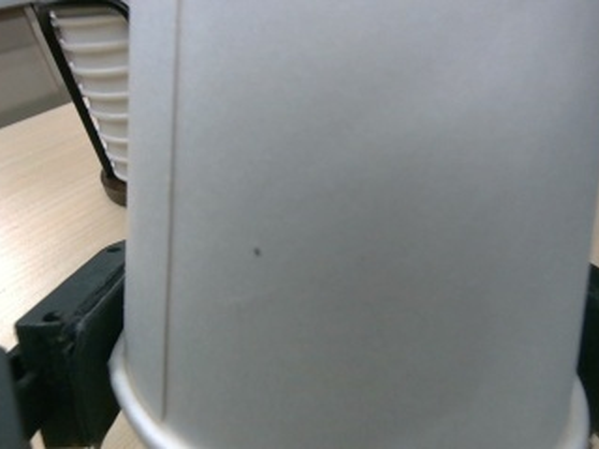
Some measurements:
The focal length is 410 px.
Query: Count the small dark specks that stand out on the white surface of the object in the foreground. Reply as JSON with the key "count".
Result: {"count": 1}
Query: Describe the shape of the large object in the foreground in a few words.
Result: Tapered cylinder with a rolled rim
Query: For the spot at pixel (115, 231) and the spot at pixel (281, 296), whose distance to the camera is larger? Return JSON.
Result: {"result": "spot at pixel (115, 231)"}
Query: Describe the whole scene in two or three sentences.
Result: A white paper cup, held upside down with its rim at the bottom, fills most of the view between the black jaws of a gripper. Behind it is a light wood-grain surface. At the upper left, part of a black-framed object with pale ridges is visible.
Query: Could you check which is nearer to the camera, the spot at pixel (141, 294) or the spot at pixel (32, 75)? Return JSON.
Result: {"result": "spot at pixel (141, 294)"}
